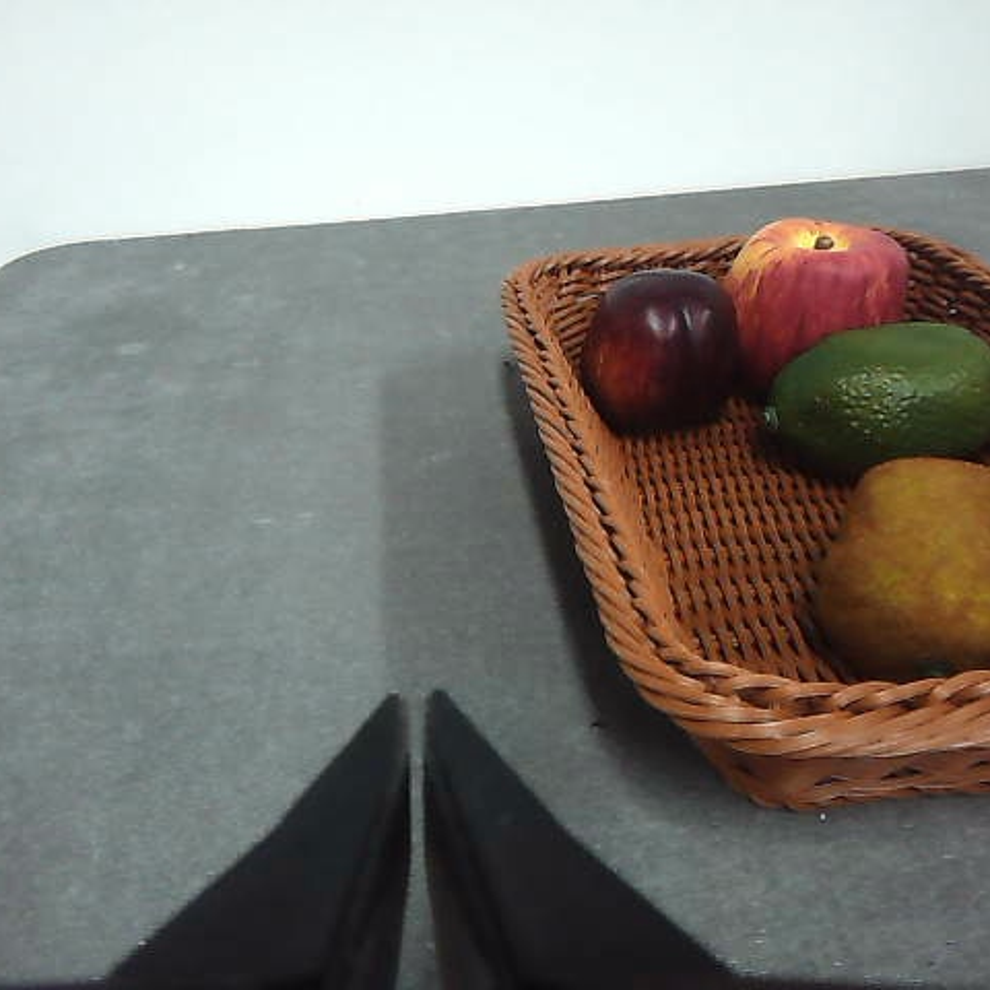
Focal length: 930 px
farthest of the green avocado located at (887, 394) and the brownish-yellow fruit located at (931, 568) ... the green avocado
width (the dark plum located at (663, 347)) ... 6.0 centimetres
